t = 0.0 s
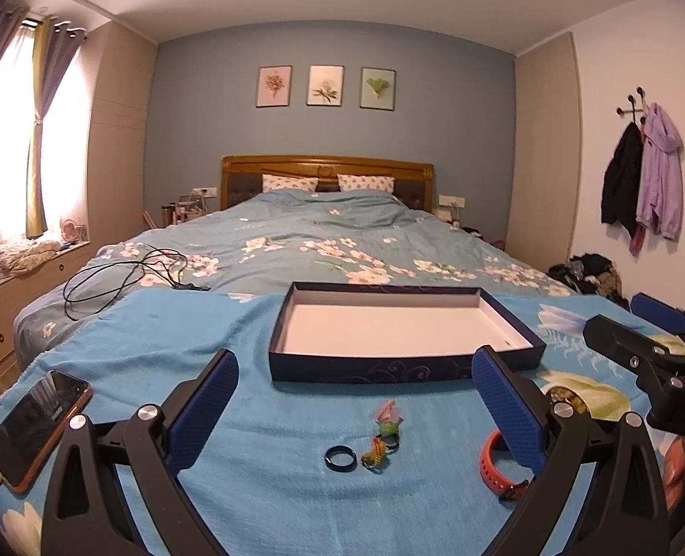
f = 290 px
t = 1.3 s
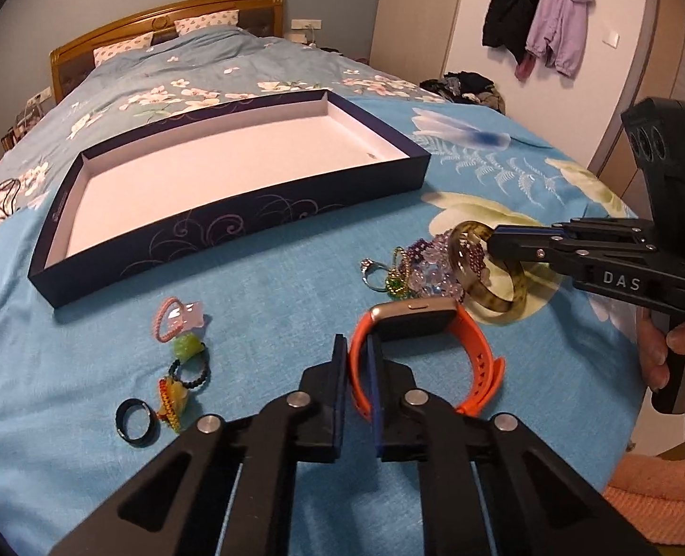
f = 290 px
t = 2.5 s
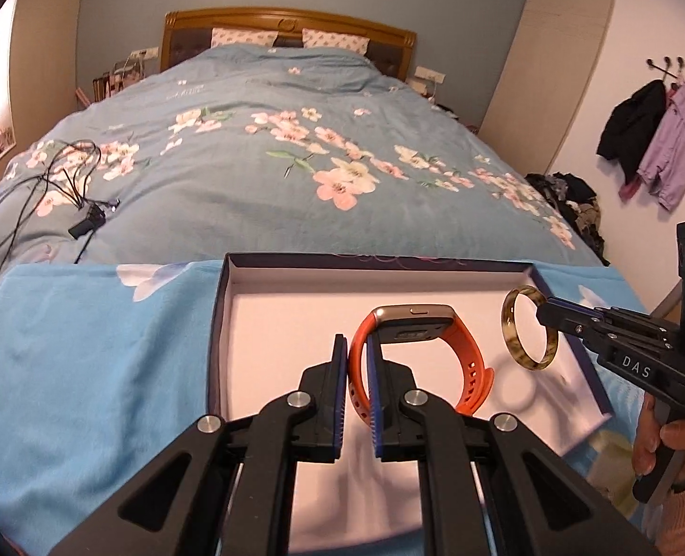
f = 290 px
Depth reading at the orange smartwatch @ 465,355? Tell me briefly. Around 0.4 feet.
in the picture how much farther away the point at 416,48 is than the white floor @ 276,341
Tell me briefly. It's 4.7 feet deeper.
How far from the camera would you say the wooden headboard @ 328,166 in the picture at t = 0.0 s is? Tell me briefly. Around 7.4 feet.
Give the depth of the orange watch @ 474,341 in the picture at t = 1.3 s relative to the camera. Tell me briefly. 0.4 feet from the camera.
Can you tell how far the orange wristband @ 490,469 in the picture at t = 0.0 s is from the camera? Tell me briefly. Roughly 0.5 feet from the viewpoint.
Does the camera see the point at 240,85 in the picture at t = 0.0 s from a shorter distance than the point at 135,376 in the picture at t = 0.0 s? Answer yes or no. no
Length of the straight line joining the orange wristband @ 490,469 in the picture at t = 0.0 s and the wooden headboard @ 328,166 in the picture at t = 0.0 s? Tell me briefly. Best guess: 7.7 feet.
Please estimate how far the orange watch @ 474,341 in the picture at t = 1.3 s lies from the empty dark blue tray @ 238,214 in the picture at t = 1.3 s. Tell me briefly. About 0.5 feet, straight-line.
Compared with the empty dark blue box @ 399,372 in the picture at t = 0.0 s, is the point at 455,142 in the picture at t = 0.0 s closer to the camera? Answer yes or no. no
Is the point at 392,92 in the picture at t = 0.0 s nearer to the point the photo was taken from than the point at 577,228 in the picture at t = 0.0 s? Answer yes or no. no
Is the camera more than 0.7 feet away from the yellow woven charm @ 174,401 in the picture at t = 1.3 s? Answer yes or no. no
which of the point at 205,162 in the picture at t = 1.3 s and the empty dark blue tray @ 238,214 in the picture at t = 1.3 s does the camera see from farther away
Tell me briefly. The more distant is the point at 205,162 in the picture at t = 1.3 s.
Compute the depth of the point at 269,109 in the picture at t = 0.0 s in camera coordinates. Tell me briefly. Maybe 7.1 feet.
